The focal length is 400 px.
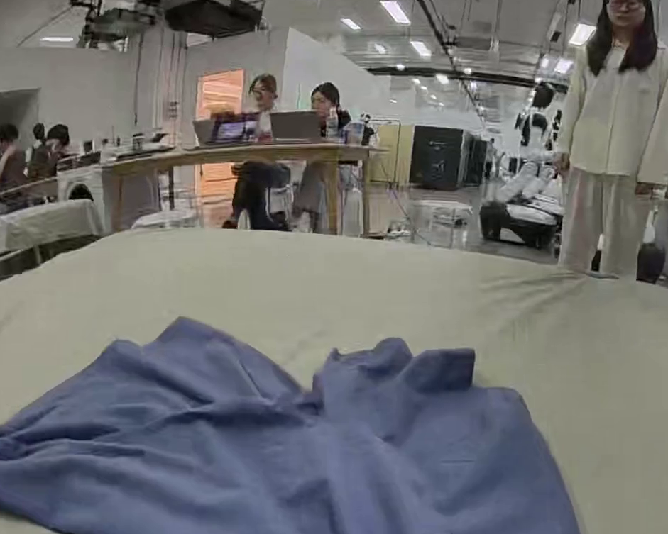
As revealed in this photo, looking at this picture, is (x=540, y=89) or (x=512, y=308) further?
(x=540, y=89)

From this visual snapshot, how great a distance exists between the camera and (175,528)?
22.4 centimetres

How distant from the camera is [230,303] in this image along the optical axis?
64.6 cm

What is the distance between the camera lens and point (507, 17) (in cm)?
651.8

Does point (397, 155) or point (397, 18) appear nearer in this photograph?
point (397, 18)

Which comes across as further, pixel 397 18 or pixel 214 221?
pixel 397 18

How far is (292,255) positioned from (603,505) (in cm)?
79.7

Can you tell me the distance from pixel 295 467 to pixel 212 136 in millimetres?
2362

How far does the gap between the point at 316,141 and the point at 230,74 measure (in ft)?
19.793

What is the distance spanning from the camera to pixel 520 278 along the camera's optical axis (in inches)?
30.83

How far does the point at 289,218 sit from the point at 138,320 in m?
2.188

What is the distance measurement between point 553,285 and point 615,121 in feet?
2.968

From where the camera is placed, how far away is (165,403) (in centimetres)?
35.9

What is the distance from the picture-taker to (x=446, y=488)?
0.235m

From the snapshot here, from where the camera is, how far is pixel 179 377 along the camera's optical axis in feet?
1.280

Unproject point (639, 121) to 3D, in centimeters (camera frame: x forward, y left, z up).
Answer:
(111.9, -101.8, 59.9)

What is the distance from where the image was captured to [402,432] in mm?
304

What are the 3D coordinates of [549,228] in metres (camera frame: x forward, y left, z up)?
(3.229, -1.851, 0.410)

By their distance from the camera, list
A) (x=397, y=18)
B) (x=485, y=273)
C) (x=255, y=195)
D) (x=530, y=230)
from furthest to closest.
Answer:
(x=397, y=18)
(x=530, y=230)
(x=255, y=195)
(x=485, y=273)

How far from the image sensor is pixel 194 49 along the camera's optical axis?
7.252 meters

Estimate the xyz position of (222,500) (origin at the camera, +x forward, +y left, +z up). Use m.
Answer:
(0.249, 0.088, -0.155)

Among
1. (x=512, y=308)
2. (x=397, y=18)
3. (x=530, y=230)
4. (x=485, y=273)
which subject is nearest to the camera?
(x=512, y=308)

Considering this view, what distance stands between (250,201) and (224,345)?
2.505 m
